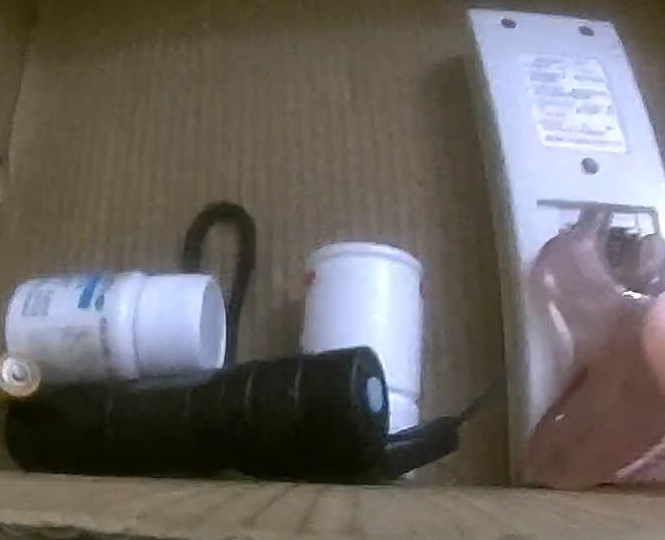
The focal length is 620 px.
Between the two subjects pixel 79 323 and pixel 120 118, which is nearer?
pixel 79 323

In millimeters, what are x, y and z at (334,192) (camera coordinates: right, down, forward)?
(1, -20, 161)

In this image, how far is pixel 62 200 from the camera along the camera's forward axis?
16.7cm

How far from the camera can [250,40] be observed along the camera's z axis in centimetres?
18.3

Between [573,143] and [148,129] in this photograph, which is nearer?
[573,143]

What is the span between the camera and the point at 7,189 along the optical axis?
0.17 meters

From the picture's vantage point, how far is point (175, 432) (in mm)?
110

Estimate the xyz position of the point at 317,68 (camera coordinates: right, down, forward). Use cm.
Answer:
(-0.2, -6.0, 17.7)

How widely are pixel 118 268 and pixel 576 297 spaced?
0.374ft

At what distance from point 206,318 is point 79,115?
9.3cm

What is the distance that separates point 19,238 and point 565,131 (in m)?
0.15

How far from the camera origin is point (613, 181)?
0.449 feet

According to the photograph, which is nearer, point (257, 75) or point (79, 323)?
point (79, 323)

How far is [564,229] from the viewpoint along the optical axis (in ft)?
0.43

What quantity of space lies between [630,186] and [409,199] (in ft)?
0.19

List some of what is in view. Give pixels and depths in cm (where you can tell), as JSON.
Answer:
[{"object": "open cardboard box", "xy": [296, 508]}, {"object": "white remote", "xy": [565, 130], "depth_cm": 14.3}, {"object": "black flashlight", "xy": [196, 418], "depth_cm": 10.9}, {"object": "white jar", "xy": [366, 299], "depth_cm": 12.5}, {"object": "white pill bottle", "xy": [117, 324], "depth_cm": 12.4}]

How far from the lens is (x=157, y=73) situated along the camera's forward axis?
0.18 metres

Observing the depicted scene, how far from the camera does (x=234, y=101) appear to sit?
174 millimetres
